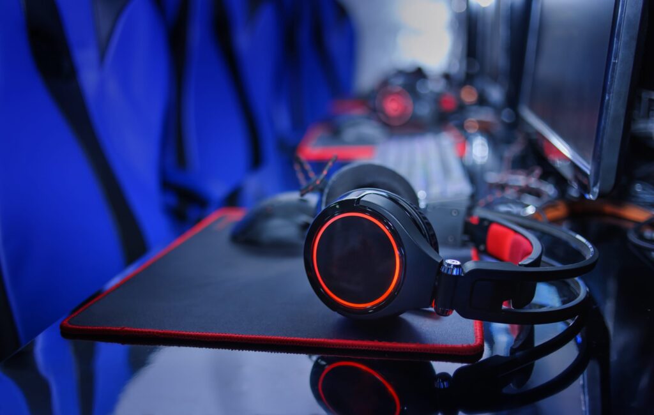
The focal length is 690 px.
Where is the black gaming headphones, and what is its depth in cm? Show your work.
Location: (410, 264)
Endpoints: (308, 233), (584, 286)
Apparent span = sqrt((584 - 308)^2 + (286 - 233)^2) = 281 px
Physical span ≈ 20.1 cm
Distance = focal length * physical span / apparent span = 690 * 20.1 / 281 = 49.4 cm
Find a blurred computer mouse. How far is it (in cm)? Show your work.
Location: (277, 223)
Endpoints: (232, 241), (315, 208)
Apparent span = sqrt((315 - 232)^2 + (241 - 208)^2) = 89 px
Physical span ≈ 9.1 cm
Distance = focal length * physical span / apparent span = 690 * 9.1 / 89 = 70.6 cm
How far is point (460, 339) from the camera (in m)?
0.50
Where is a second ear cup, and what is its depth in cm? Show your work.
Location: (368, 181)
Endpoints: (327, 183), (409, 183)
Apparent span = 409 - 327 = 82 px
Physical span ≈ 7.2 cm
Distance = focal length * physical span / apparent span = 690 * 7.2 / 82 = 60.6 cm
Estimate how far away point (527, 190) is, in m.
0.86
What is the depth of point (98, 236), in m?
0.83
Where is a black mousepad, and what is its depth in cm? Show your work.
Location: (253, 306)
Endpoints: (74, 312), (483, 338)
Apparent span = sqrt((483 - 74)^2 + (338 - 312)^2) = 410 px
Physical span ≈ 32.7 cm
Distance = focal length * physical span / apparent span = 690 * 32.7 / 410 = 55.0 cm
